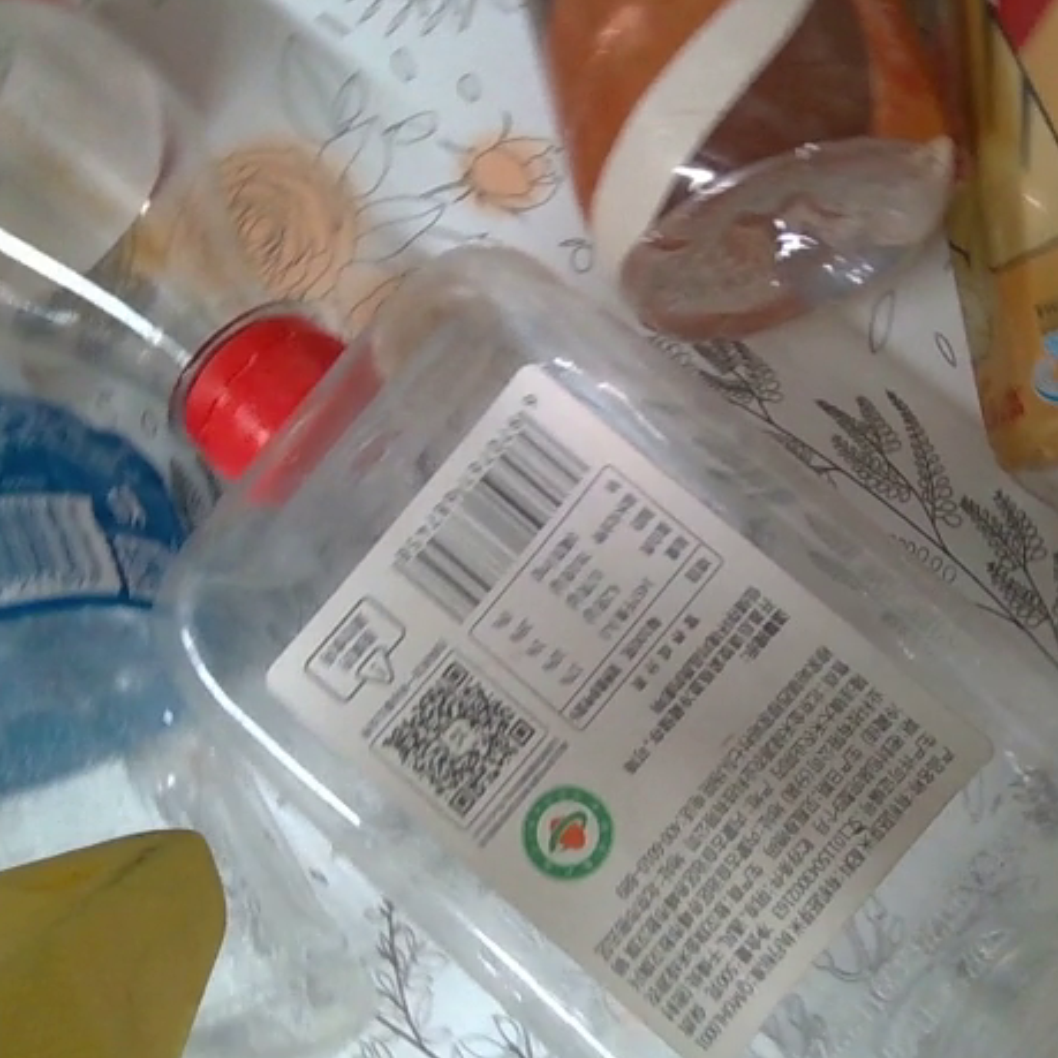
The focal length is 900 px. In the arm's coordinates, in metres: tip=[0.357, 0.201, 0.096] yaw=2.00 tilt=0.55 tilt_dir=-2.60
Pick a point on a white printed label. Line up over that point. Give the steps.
White printed label: pixel (648, 777)
Where the gripper would land: (679, 807)
Offset right in the image ≈ -0.005 m
Offset up in the image ≈ 0.004 m
Image right, in the arm's axes = (cos(yaw), sin(yaw)) = (cos(2.00), sin(2.00)) = (-0.416, 0.909)
Image up, in the arm's axes = (-sin(yaw), cos(yaw)) = (-0.909, -0.416)
Move = offset right × image right + offset up × image up = -0.005 × (-0.416, 0.909) + 0.004 × (-0.909, -0.416) = (-0.002, -0.006) m
Goal = tip + move = (0.357, 0.201) + (-0.002, -0.006) = (0.355, 0.195) m
Distance to move = √((-0.002)² + (-0.006)²) = 0.006 m
Already lined up (within 0.02 m)? 0.006 < 0.02, so yes
